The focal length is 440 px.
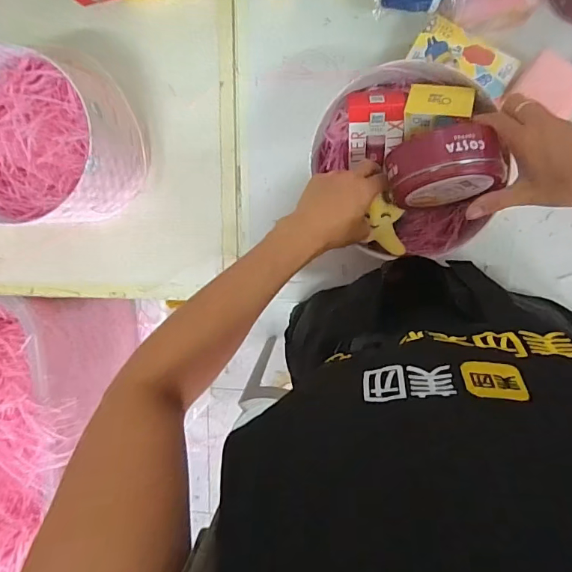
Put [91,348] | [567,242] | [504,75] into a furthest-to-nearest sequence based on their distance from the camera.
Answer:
[91,348] → [567,242] → [504,75]

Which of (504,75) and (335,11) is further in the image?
(335,11)

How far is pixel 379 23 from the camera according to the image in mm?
572

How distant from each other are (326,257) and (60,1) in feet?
1.987

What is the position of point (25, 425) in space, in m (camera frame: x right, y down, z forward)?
(-0.480, 0.254, 0.876)

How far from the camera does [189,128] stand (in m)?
0.659

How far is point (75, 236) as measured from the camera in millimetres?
714

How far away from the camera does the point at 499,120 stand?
407 mm

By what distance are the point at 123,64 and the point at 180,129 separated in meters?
0.135

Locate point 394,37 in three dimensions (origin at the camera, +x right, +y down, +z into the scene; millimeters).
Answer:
(150, -346, 571)

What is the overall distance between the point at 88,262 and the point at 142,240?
0.340 ft

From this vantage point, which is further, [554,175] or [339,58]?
[339,58]

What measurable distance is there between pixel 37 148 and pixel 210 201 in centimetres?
23.4

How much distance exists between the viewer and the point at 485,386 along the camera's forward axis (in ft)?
0.782

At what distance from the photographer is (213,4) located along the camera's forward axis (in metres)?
0.615

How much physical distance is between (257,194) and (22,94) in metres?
0.338

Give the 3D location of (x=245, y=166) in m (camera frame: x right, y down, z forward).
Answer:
(-0.059, -0.182, 0.654)

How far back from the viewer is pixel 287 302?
66.1 cm

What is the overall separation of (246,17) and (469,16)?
309 millimetres

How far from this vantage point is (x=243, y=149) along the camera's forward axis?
2.129 ft

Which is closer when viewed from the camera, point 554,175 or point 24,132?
point 554,175

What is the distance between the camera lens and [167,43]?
64.5 cm

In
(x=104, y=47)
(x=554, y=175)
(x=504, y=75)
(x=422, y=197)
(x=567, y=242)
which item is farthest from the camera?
(x=104, y=47)
